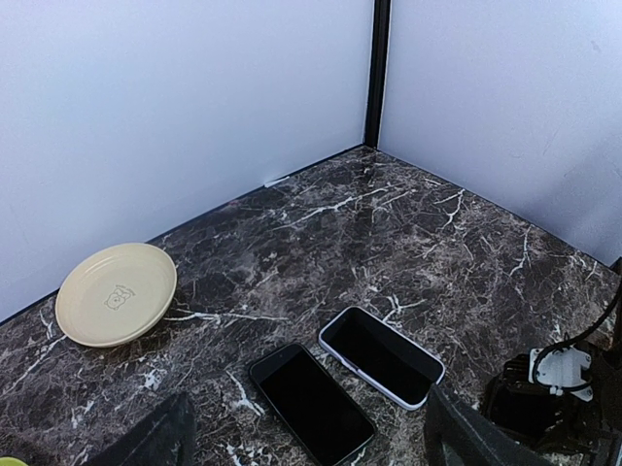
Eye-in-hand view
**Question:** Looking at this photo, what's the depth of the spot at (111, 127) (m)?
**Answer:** Estimated at 0.436 m.

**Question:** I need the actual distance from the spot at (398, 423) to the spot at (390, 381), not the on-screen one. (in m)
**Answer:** Around 0.051 m.

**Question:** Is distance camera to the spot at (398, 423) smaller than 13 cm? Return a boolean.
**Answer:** False

